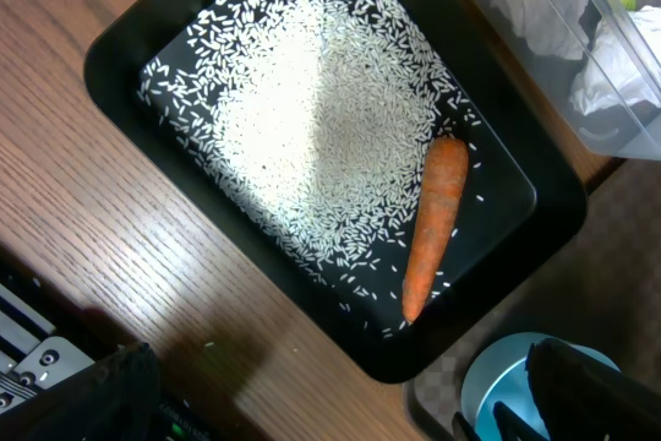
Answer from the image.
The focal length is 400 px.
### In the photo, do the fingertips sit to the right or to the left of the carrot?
left

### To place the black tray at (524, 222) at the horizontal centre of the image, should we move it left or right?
left

